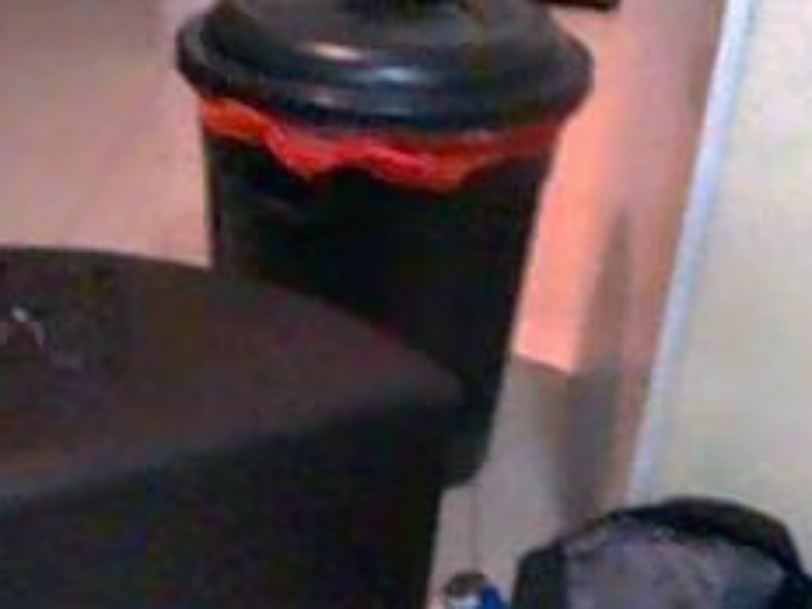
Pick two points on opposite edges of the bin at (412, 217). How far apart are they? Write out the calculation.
True size ~ 27.2 cm
Endpoints: (207, 160), (527, 250)
Size in pixels = sqrt((527 - 207)**2 + (250 - 160)**2) = 332 px
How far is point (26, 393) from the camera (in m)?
0.874
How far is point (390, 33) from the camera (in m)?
1.094
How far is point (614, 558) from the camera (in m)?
0.931
